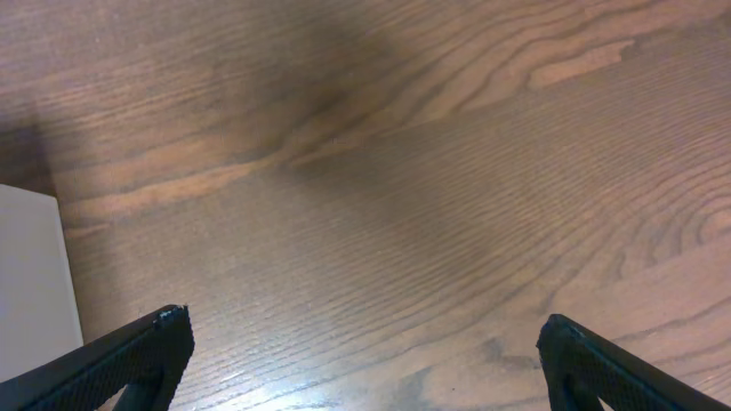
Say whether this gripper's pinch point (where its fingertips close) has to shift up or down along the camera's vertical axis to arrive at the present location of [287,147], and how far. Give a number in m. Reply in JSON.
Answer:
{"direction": "up", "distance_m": 0.080}

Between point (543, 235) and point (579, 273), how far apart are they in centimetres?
4.4

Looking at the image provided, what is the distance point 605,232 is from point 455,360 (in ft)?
0.560

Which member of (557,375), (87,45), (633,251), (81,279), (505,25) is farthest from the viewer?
(505,25)

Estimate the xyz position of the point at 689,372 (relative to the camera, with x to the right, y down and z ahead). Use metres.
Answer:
(0.270, 0.140, 0.304)

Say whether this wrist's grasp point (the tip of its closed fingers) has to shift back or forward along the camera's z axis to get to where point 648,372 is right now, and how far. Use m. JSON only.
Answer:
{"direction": "back", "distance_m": 0.030}

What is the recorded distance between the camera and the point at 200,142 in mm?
288

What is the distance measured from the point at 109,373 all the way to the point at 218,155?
239 millimetres

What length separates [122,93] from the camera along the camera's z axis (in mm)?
286

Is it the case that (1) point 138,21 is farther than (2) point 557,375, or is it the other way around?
(1) point 138,21

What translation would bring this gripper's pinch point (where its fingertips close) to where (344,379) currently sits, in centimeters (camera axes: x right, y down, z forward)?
(-1.3, 9.5, 17.7)

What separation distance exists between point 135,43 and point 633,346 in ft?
1.553

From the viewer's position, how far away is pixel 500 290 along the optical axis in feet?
0.973

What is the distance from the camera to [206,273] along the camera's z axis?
27.3 cm

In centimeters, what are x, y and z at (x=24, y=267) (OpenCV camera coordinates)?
(-20.3, 3.8, 22.0)

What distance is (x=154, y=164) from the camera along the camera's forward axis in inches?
11.05

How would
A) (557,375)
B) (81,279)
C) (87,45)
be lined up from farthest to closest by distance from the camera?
1. (87,45)
2. (81,279)
3. (557,375)

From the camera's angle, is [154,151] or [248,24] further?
[248,24]

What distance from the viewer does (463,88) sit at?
0.322 m

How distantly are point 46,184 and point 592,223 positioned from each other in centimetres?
43.3

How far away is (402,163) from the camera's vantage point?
0.998 ft

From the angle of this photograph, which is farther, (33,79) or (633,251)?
(633,251)

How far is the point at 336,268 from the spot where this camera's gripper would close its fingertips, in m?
0.191

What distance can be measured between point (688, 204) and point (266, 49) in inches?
15.53

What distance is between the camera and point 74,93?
282 mm

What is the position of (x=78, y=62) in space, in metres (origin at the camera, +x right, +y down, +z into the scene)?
(-0.222, -0.111, 0.286)

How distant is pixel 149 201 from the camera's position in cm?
27.6
